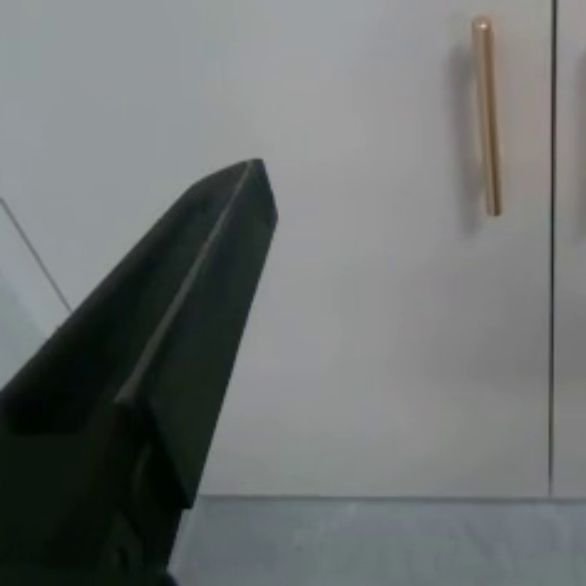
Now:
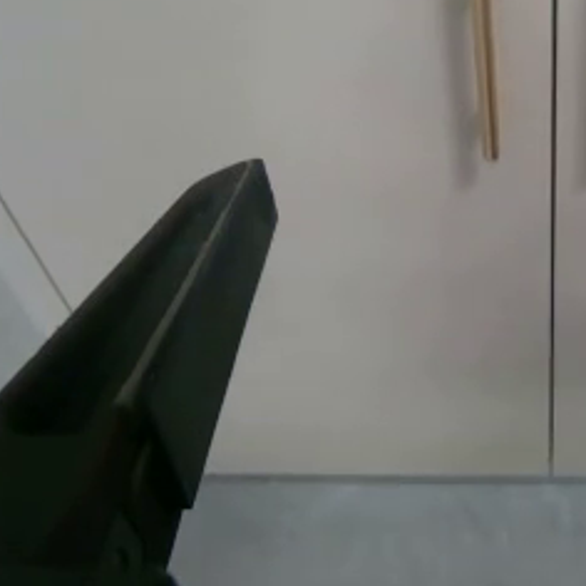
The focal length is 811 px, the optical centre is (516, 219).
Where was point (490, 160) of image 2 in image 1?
[493, 214]
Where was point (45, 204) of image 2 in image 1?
[71, 249]
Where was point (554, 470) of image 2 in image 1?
[553, 488]
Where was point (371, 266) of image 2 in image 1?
[379, 306]
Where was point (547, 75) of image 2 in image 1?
[547, 137]
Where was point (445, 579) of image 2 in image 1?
out of view
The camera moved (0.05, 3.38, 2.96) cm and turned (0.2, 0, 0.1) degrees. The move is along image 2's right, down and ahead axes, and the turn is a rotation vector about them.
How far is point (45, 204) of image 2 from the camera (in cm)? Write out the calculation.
Match in image 1: (71, 249)
Lens distortion: small
Corrected for the turn = (71, 249) rotated by (-0.2, 0, -0.1) degrees = (71, 253)
Parallax in y = 253 - 204 = 49 px
Pixels from centre = 253 - 219 = 34 px
Depth = (focal length * move down - pixels from centre * move ahead) / parallax = (811 * 3.38 - 34 * 2.96) / 49 = (2741.18 - 100.64) / 49 = 2640.54 / 49 = 53.9 cm
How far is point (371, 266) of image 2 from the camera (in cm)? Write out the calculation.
Match in image 1: (379, 306)
Lens distortion: small
Corrected for the turn = (379, 306) rotated by (-0.2, 0, -0.1) degrees = (379, 309)
Parallax in y = 309 - 266 = 43 px
Pixels from centre = 309 - 219 = 90 px
Depth = (focal length * move down - pixels from centre * move ahead) / parallax = (811 * 3.38 - 90 * 2.96) / 43 = (2741.18 - 266.4) / 43 = 2474.78 / 43 = 57.6 cm
